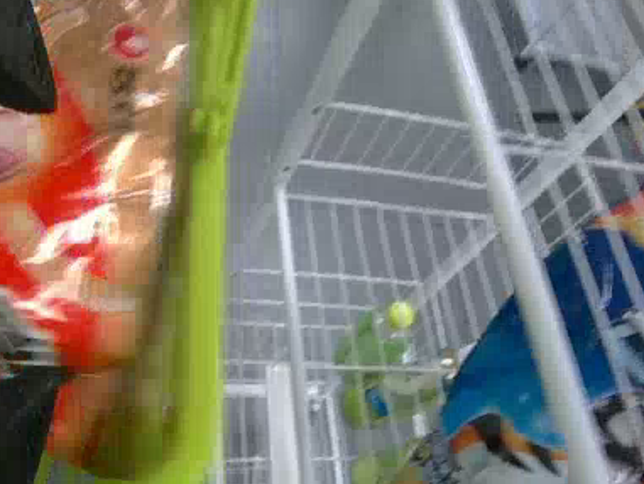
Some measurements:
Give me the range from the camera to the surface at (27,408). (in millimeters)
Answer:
149 mm.
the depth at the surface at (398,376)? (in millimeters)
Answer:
730 mm.
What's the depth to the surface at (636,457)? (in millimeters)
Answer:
349 mm.
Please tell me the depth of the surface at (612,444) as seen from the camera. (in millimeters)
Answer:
357 mm.
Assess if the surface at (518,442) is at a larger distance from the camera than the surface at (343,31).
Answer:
No.
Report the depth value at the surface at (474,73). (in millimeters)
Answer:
317 mm.
